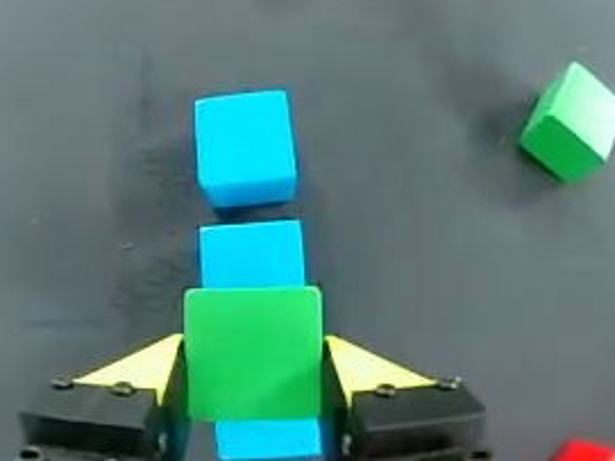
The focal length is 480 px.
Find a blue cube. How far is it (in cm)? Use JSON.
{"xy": [243, 130], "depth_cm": 15.0}
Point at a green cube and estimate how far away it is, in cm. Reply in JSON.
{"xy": [255, 339], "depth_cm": 9.7}
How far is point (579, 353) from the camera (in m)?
0.148
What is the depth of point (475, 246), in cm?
16.5
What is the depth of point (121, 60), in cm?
19.5
